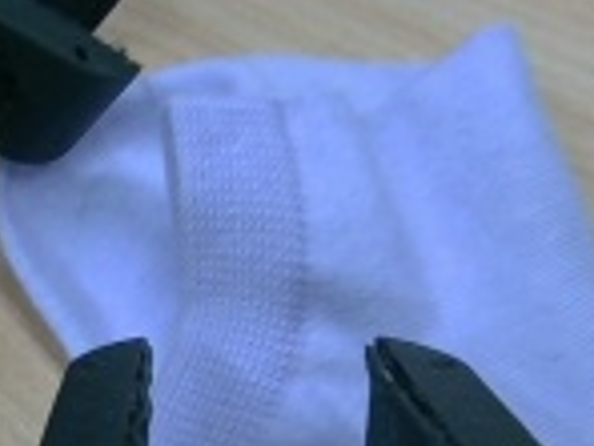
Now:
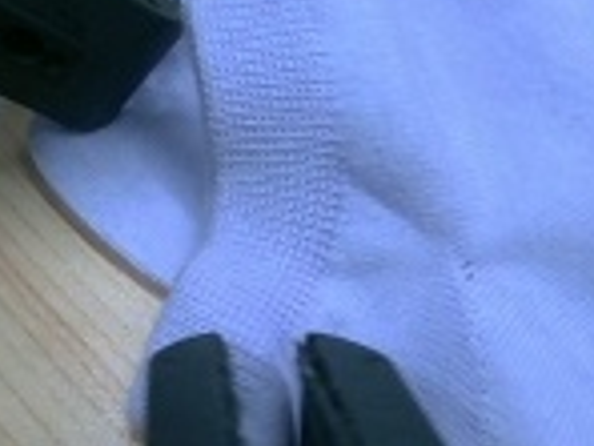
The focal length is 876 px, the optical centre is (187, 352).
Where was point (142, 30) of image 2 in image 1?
moved
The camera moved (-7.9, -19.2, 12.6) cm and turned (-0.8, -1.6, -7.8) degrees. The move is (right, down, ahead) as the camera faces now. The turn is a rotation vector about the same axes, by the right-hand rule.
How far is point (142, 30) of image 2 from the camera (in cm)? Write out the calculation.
In image 1: it moved, so can't triangulate
Estimated depth ~ 12.4 cm
